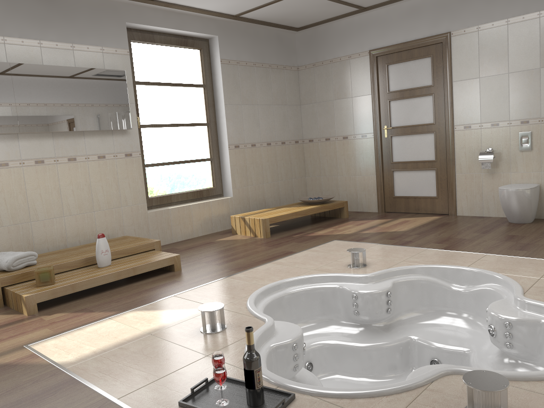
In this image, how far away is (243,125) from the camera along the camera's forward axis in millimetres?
6173

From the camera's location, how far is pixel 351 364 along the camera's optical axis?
10.7ft

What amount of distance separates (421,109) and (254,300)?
3.78m

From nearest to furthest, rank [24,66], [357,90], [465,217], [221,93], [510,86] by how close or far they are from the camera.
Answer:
[24,66] < [510,86] < [465,217] < [221,93] < [357,90]

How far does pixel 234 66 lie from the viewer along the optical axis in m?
6.04

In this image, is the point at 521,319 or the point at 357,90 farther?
the point at 357,90

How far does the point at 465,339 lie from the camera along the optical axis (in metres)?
3.19

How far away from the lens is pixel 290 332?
2666mm

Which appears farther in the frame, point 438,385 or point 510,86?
point 510,86

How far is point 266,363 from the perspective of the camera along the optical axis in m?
2.39

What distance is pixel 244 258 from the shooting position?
4334 mm

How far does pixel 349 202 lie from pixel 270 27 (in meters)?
2.64

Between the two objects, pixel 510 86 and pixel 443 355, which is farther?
pixel 510 86

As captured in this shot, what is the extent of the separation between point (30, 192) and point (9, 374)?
7.68 ft

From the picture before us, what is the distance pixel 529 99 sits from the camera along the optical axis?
495cm

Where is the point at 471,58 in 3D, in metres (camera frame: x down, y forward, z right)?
(-1.64, 5.28, 2.24)

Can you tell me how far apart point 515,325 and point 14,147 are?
4115 millimetres

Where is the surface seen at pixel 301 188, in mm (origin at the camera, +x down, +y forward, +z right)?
(-228, 7080, 443)

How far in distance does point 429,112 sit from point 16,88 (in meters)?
4.45

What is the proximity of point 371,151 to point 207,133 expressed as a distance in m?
2.18

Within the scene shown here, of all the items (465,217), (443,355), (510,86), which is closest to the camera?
(443,355)

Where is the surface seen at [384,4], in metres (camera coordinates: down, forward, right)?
(-2.40, 5.68, 1.36)

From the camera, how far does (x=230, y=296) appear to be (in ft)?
10.7
